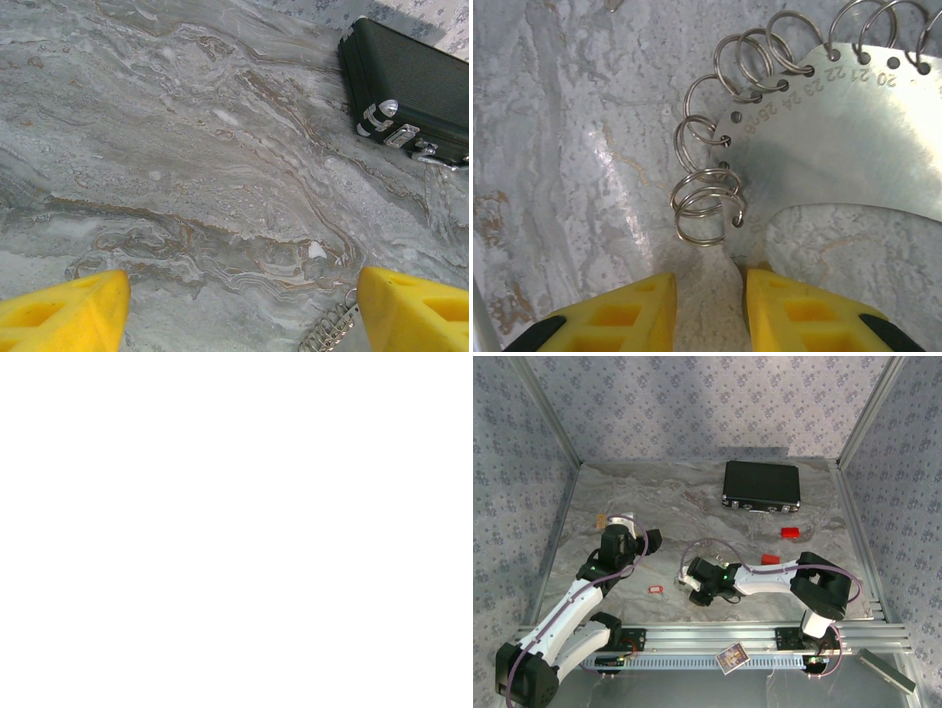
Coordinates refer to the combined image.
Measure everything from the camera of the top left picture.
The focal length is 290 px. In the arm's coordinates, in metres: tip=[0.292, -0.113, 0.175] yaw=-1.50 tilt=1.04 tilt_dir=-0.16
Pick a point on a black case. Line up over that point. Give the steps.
Black case: at (410, 88)
Spot straight below the gripper: (166, 322)
Offset right in the picture ≈ 0.274 m
Offset up in the picture ≈ 0.285 m
Picture right, in the arm's axes = (cos(yaw), sin(yaw)) = (cos(-1.50), sin(-1.50)) = (0.071, -0.997)
Picture up, in the arm's axes = (-sin(yaw), cos(yaw)) = (0.997, 0.071)
Move = offset right × picture right + offset up × picture up = 0.274 × (0.071, -0.997) + 0.285 × (0.997, 0.071) = (0.304, -0.253) m
Target = tip + move = (0.292, -0.113) + (0.304, -0.253) = (0.596, -0.366) m
Length of the move = √(0.304² + (-0.253)²) = 0.396 m
Lined up already (within 0.02 m)? 0.396 ≥ 0.02, so no
